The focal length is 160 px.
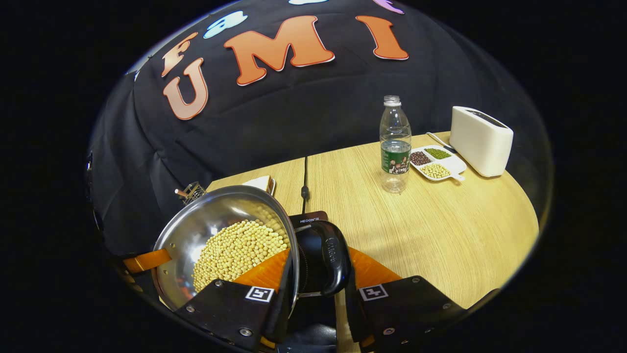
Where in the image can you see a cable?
[304, 188]

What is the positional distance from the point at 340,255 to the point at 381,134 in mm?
253

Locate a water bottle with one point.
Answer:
(395,145)

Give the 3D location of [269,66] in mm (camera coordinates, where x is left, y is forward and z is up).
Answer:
(152, 380, 439)

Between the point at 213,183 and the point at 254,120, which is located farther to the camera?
the point at 213,183

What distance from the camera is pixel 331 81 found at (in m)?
0.439

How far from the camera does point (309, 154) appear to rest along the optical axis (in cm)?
62.0

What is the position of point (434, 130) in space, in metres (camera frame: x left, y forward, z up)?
(-0.552, 0.526, 0.264)

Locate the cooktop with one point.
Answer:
(308, 218)

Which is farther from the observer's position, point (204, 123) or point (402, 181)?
point (204, 123)

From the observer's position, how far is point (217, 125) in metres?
0.488

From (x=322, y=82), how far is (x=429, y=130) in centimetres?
51.7

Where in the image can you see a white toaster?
[481,140]

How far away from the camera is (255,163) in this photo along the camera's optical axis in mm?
629

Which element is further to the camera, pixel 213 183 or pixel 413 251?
pixel 213 183

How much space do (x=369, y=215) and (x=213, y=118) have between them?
632mm

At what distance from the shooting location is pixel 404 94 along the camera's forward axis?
448 mm

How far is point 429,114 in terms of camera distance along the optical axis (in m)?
0.482

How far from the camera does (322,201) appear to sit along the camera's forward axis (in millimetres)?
364

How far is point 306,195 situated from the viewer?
37.6cm

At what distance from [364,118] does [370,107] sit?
0.054m
